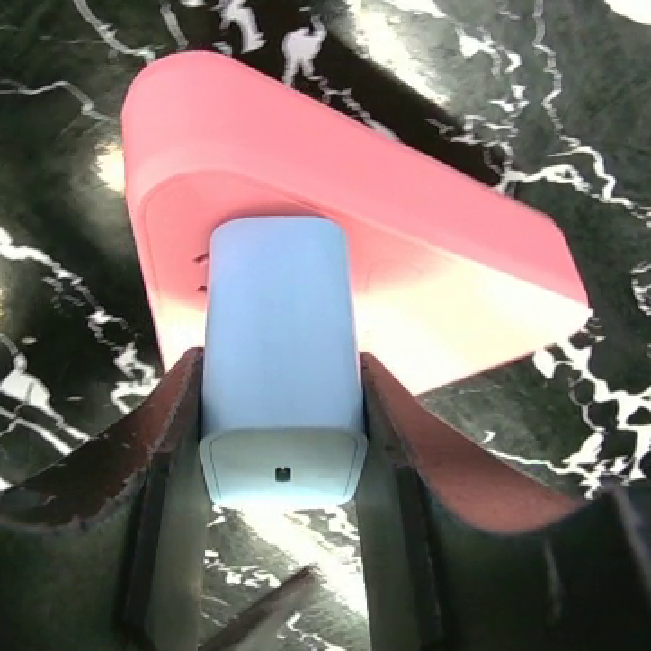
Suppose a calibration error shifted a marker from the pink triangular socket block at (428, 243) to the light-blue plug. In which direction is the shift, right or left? Left.
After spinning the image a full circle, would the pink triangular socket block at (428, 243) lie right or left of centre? Right.
